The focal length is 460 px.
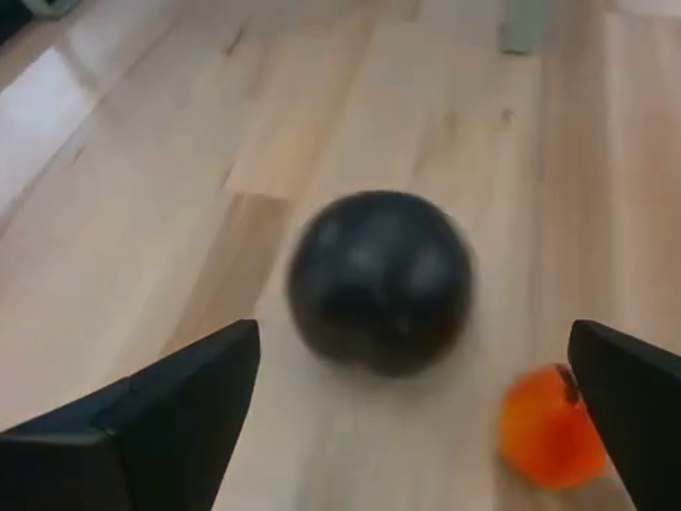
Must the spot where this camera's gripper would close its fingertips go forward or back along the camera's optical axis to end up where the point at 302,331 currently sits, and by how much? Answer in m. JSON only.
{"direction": "forward", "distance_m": 0.033}

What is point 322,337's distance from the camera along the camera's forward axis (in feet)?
0.441

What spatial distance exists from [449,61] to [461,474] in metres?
0.206

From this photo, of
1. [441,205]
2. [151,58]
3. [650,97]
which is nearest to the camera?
[441,205]

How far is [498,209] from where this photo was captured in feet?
0.607

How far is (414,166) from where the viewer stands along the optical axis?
0.670 feet

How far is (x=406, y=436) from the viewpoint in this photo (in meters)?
0.140

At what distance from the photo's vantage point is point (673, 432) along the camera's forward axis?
0.070 meters

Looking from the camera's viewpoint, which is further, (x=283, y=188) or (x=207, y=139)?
(x=207, y=139)

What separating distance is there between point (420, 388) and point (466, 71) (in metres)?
0.173

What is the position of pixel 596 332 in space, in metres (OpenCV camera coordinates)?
(0.055, 0.016, 0.093)

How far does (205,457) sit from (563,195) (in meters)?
0.168

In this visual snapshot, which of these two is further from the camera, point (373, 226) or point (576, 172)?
point (576, 172)

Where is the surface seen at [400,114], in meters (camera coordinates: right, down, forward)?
(0.030, -0.070, 0.225)

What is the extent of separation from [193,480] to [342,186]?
0.471ft

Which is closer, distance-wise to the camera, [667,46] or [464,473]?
[464,473]

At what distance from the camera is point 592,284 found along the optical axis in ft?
0.527

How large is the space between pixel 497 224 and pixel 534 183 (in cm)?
2.9

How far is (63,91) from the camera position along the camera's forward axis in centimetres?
26.7

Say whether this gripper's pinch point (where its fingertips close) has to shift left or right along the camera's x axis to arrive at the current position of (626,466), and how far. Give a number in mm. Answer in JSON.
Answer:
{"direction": "right", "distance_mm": 35}

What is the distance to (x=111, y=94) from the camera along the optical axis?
26.1cm

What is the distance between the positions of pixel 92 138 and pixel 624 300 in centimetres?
25.2

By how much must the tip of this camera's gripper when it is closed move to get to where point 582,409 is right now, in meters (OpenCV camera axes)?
(0.043, 0.020, 0.005)

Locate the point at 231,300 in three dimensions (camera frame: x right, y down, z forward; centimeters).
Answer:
(-4.0, 1.7, 17.6)

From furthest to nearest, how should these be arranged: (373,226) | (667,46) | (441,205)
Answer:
(667,46) → (441,205) → (373,226)

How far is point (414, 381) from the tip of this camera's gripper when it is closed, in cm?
4.7

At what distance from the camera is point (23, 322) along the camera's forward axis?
0.598ft
